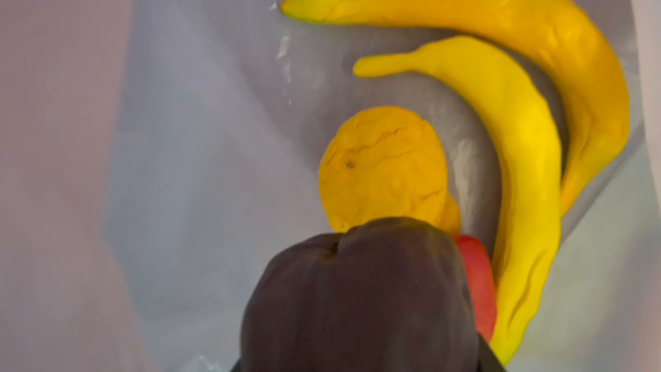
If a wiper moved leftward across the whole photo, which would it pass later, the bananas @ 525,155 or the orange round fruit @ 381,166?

the orange round fruit

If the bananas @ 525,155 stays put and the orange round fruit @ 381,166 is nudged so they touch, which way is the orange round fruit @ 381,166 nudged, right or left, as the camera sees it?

right

